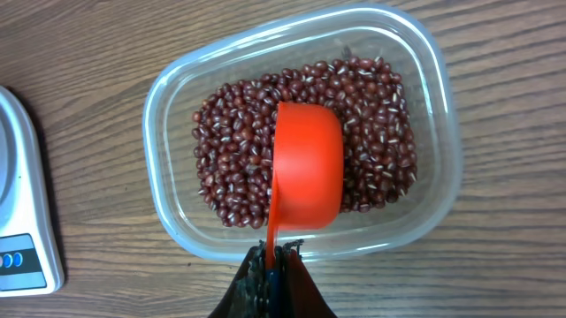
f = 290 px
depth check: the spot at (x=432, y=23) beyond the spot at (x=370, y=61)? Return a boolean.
True
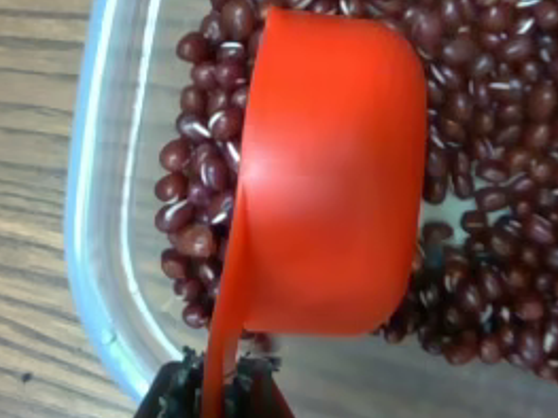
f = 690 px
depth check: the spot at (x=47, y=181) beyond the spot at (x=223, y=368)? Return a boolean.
True
